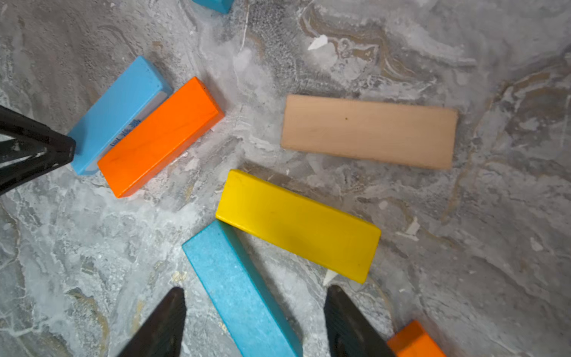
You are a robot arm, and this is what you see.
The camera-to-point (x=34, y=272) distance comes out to 7 in.
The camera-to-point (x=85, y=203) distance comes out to 7 in.
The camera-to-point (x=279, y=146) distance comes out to 6 in.
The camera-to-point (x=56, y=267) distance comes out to 7 in.
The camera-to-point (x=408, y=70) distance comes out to 6 in.
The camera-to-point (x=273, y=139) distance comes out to 6 in.
